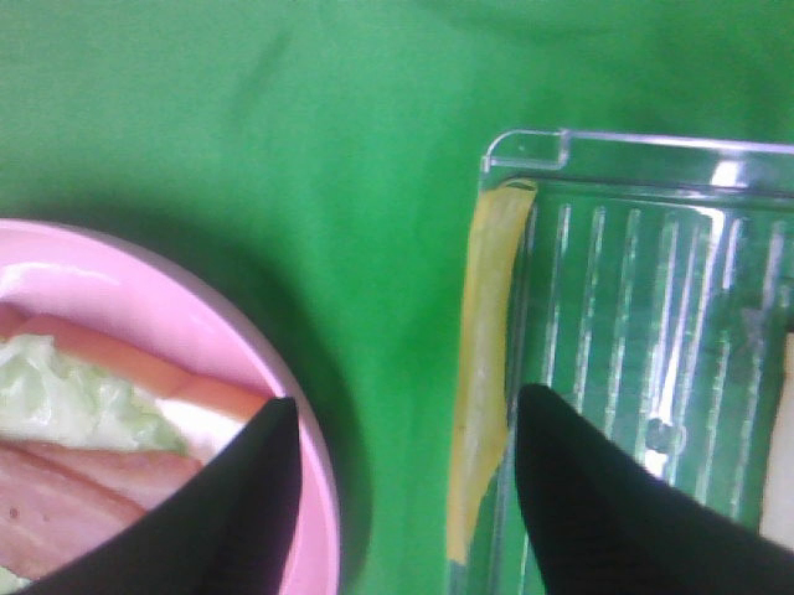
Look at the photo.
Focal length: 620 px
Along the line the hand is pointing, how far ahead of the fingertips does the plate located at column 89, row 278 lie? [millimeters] 110 mm
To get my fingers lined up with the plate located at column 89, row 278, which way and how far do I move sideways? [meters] 0.108 m left
